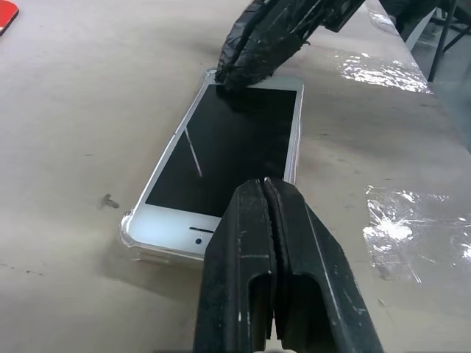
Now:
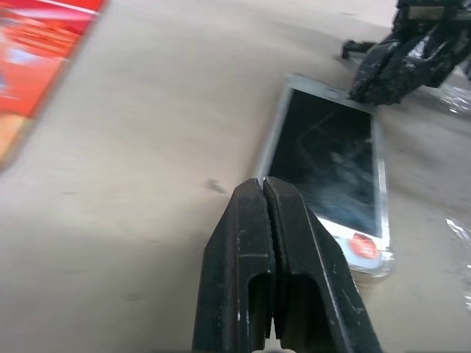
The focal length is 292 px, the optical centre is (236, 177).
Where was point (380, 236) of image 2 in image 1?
hidden
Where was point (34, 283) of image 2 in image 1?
out of view
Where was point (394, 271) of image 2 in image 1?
hidden
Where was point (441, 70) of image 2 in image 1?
moved
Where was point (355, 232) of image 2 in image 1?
hidden
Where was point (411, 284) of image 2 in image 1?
hidden
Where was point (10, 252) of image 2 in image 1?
out of view
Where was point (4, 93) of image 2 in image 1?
out of view
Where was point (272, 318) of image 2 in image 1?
on the gripper
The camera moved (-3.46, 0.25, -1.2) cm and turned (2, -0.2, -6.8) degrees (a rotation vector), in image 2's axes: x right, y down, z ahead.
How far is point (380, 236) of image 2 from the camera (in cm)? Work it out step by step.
Match in image 1: hidden, so can't triangulate
Depth by eye: about 12.3 cm
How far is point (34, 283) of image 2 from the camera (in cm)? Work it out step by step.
Match in image 1: out of view, so can't triangulate
Depth by eye: about 8.8 cm
